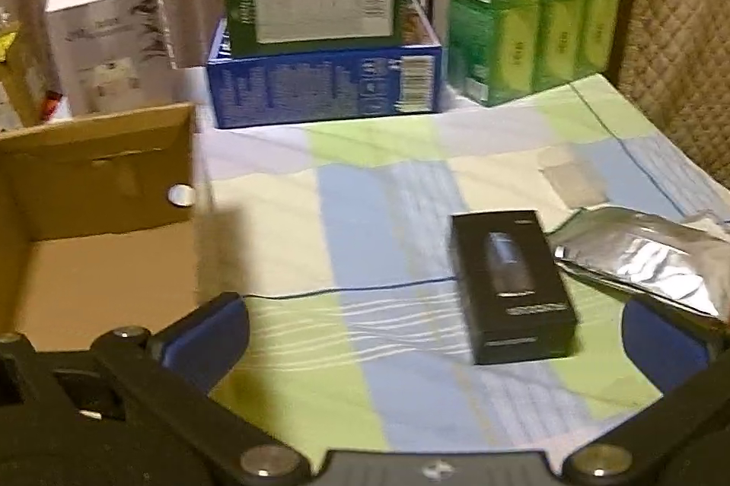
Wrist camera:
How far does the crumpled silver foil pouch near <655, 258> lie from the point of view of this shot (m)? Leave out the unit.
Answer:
0.451
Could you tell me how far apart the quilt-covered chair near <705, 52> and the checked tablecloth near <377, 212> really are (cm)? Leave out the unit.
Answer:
68.9
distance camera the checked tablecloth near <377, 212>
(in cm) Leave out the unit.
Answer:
55.2
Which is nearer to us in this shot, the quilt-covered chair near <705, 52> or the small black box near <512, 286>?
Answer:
small black box
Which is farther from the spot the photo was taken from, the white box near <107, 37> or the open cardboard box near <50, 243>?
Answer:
white box
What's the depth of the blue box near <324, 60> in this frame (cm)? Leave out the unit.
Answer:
63.3
